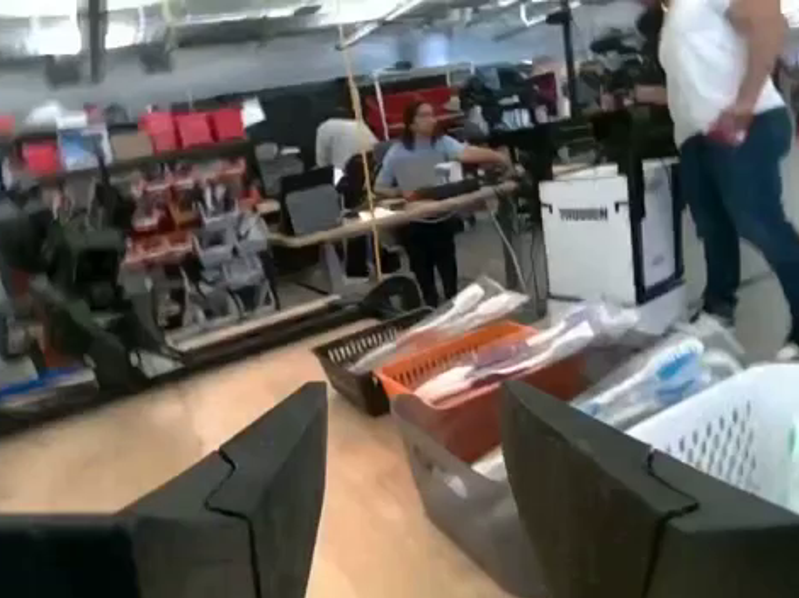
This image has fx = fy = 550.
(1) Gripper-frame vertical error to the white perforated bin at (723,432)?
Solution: 0.120 meters down
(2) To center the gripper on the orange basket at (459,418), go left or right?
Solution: right
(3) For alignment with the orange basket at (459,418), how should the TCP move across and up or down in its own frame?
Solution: 0.065 meters right, 0.165 meters down
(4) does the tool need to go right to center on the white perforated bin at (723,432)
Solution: yes
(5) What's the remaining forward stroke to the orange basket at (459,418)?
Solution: 0.258 meters
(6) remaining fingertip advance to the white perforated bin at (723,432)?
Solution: 0.170 meters
